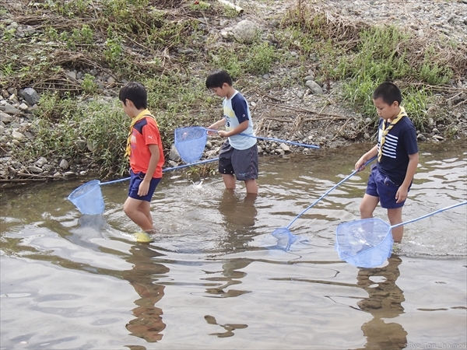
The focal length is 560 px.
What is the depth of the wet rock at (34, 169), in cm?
667.6
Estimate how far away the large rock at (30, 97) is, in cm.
769.1
